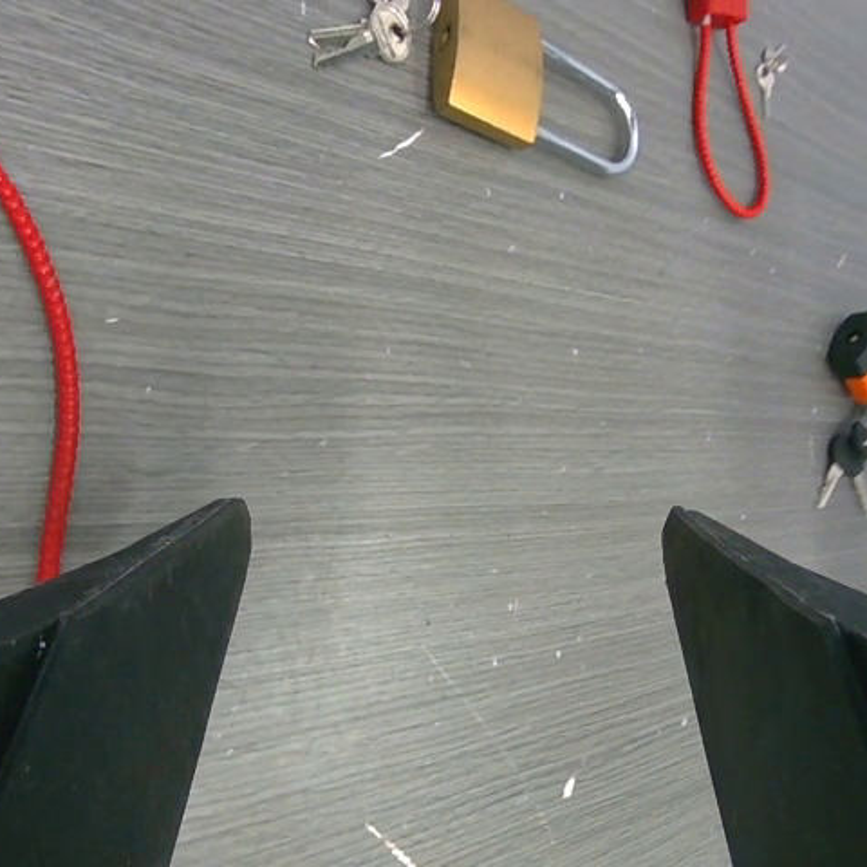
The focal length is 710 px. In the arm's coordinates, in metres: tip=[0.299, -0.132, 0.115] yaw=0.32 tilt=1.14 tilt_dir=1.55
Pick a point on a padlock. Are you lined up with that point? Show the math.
Padlock: pixel (490, 53)
Going straight down, the gripper lands at: (270, 522)
Error right in the picture ≈ 0.068 m
Error up in the picture ≈ 0.184 m
Picture right, in the arm's axes = (cos(yaw), sin(yaw)) = (cos(0.32), sin(0.32)) = (0.949, 0.315)
Picture up, in the arm's axes = (-sin(yaw), cos(yaw)) = (-0.315, 0.949)
Move = error right · picture right + error up · picture up = 0.068 · (0.949, 0.315) + 0.184 · (-0.315, 0.949) = (0.007, 0.196) m
Target = tip + move = (0.299, -0.132) + (0.007, 0.196) = (0.306, 0.064) m
Length of the move = √(0.007² + 0.196²) = 0.196 m
Lined up (within 0.02 m)? 0.196 ≥ 0.02, so no
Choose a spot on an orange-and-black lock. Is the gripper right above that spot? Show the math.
Orange-and-black lock: pixel (858, 362)
Going straight down, the gripper lands at: (270, 522)
Error right in the picture ≈ 0.357 m
Error up in the picture ≈ 0.107 m
Picture right, in the arm's axes = (cos(yaw), sin(yaw)) = (cos(0.32), sin(0.32)) = (0.949, 0.315)
Picture up, in the arm's axes = (-sin(yaw), cos(yaw)) = (-0.315, 0.949)
Move = error right · picture right + error up · picture up = 0.357 · (0.949, 0.315) + 0.107 · (-0.315, 0.949) = (0.305, 0.214) m
Target = tip + move = (0.299, -0.132) + (0.305, 0.214) = (0.604, 0.082) m
Length of the move = √(0.305² + 0.214²) = 0.373 m
Lined up (within 0.02 m)? 0.373 ≥ 0.02, so no
